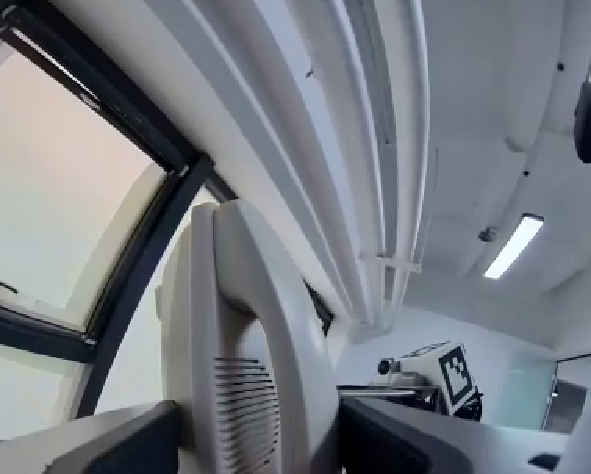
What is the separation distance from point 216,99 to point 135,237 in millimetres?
541

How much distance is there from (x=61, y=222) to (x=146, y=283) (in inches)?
14.31

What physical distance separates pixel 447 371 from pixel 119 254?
96.8cm

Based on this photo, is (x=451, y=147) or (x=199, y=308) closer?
(x=199, y=308)

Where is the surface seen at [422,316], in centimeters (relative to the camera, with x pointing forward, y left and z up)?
(347.5, -207.9, -119.5)

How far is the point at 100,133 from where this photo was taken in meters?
0.631

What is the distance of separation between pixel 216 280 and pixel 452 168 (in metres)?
2.660

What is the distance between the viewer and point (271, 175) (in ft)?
3.098

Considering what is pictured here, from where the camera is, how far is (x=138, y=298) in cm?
72.3

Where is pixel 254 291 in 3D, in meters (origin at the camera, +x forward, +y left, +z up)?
(0.078, 0.014, -0.018)

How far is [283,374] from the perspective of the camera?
6.6cm

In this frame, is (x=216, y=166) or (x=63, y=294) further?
(x=216, y=166)

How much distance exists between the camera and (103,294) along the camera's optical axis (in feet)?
2.146

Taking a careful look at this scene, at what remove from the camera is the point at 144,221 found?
77.4cm

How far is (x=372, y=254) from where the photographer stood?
161.6cm

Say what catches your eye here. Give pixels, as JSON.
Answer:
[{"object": "telephone", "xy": [243, 420]}]

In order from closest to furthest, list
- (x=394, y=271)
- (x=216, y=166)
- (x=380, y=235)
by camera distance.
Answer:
(x=216, y=166)
(x=380, y=235)
(x=394, y=271)

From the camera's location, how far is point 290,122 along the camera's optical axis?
972 mm
